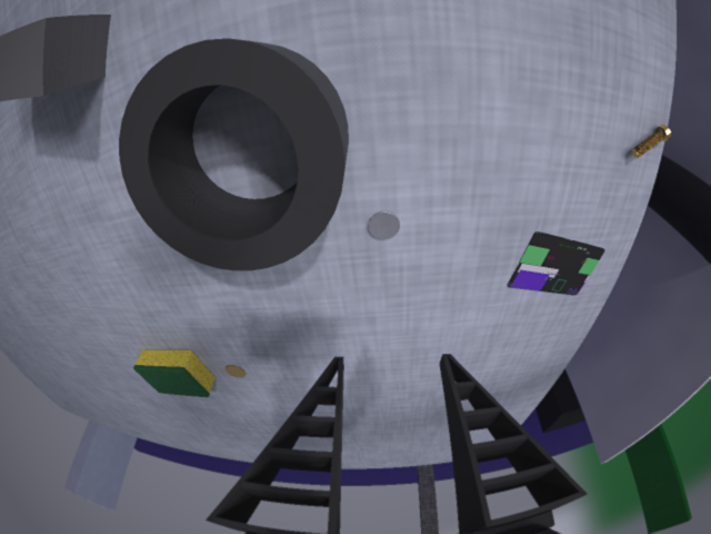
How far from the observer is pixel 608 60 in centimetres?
10.9

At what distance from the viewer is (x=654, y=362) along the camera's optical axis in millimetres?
346

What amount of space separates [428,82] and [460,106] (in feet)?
0.07

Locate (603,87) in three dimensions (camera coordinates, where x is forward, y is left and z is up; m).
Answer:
(0.121, -0.157, 0.113)

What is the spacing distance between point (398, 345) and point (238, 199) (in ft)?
0.61

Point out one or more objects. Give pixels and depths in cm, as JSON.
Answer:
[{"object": "card", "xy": [556, 265], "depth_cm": 20.8}, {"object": "sponge", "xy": [174, 373], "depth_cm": 26.8}, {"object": "coin", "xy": [383, 225], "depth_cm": 19.0}, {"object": "bolt", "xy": [652, 140], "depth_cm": 12.8}]

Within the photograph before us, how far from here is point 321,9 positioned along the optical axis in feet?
0.37

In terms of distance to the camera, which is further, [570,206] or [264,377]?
[264,377]

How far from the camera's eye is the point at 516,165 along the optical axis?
16.2cm

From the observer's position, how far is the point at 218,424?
42.7 cm

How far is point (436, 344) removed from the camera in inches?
10.58

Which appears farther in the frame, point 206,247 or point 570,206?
point 570,206

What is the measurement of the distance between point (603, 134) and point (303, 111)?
0.627 ft

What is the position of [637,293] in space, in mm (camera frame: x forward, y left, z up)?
(412, -553, -51)

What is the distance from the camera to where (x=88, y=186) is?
0.17 metres

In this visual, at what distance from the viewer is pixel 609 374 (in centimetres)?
48.4

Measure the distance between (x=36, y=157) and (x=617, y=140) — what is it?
1.505ft
